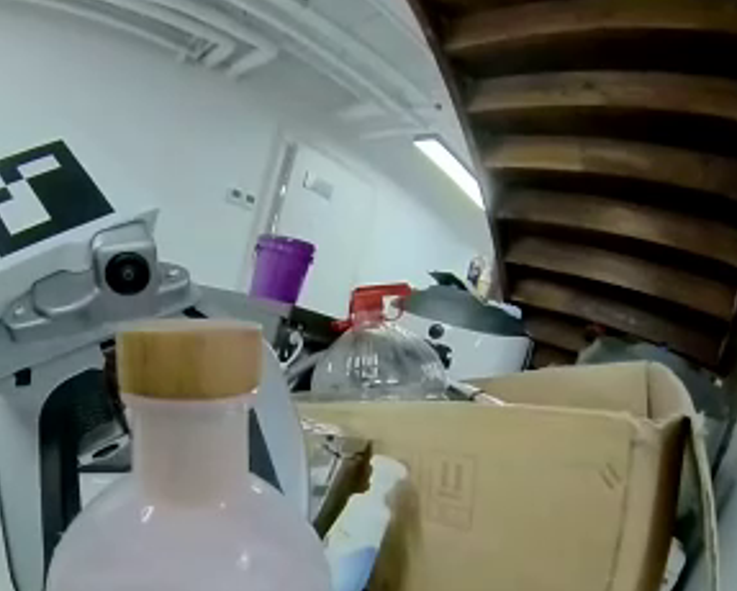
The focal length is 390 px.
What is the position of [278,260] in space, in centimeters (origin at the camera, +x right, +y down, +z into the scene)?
(-22.8, -9.6, 104.5)

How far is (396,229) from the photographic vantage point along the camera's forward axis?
3592 mm

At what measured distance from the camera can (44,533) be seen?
75 millimetres

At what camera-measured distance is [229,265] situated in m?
2.59

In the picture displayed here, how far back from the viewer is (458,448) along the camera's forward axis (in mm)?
364

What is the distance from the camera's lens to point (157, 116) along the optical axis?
2146 millimetres

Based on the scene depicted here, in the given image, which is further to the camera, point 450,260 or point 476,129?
point 450,260

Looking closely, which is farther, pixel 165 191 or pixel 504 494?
pixel 165 191

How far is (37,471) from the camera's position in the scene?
0.09 meters

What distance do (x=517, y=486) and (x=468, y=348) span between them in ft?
3.71

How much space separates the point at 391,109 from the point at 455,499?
283.2 cm

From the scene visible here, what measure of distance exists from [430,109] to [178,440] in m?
3.06

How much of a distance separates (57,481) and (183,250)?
8.215 feet

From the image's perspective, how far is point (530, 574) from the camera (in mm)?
290

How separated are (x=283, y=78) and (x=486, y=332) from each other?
2243 mm

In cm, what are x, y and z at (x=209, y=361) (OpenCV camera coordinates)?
(-2.5, 1.0, 5.8)

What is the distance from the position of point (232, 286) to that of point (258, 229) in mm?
425

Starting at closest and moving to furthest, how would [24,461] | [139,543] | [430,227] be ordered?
1. [139,543]
2. [24,461]
3. [430,227]

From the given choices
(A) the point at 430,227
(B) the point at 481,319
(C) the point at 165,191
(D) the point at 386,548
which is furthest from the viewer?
(A) the point at 430,227

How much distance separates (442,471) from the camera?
371mm

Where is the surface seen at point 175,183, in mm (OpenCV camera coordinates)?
(-1102, -747, 2266)

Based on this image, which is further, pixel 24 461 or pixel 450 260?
pixel 450 260

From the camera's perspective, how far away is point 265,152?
8.798 ft
